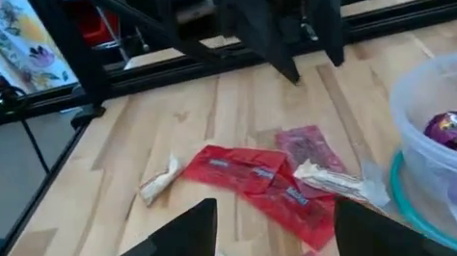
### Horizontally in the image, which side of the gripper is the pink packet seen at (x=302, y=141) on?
Right

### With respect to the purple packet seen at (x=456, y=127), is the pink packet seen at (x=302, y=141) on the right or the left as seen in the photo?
Left

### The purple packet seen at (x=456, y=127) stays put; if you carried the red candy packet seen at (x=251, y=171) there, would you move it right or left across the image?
Right

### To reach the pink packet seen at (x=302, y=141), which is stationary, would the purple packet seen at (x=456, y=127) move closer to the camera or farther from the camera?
Farther

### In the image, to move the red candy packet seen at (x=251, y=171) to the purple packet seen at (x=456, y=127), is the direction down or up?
Up

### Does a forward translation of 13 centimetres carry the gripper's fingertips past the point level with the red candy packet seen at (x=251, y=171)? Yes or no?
No

